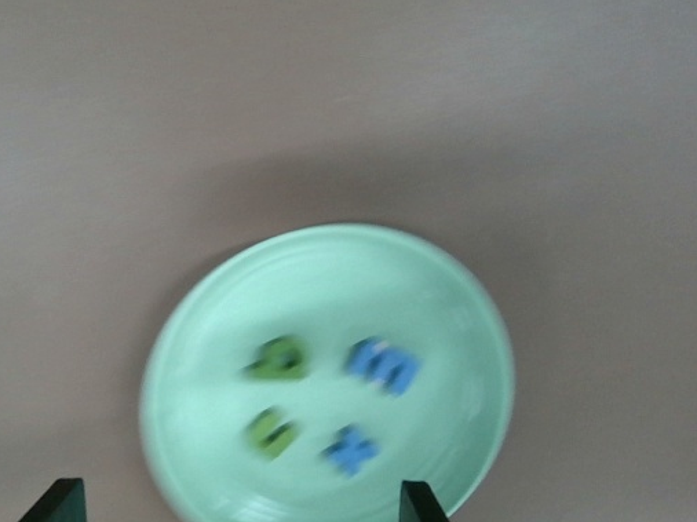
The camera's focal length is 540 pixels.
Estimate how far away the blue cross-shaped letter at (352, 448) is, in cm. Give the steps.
True size: about 2.1 cm
Edges: (337, 463), (363, 438)
Apparent size = sqrt((363 - 337)^2 + (463 - 438)^2) = 36 px
Depth = focal length * true size / apparent size = 540 * 2.1 / 36 = 31.5 cm
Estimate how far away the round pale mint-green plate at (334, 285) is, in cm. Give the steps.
True size: about 20.3 cm
Edges: (168, 499), (483, 291)
Apparent size = sqrt((483 - 168)^2 + (499 - 291)^2) = 377 px
Depth = focal length * true size / apparent size = 540 * 20.3 / 377 = 29.1 cm
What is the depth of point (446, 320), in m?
0.30
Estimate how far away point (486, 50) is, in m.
0.28
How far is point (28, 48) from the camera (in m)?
0.26
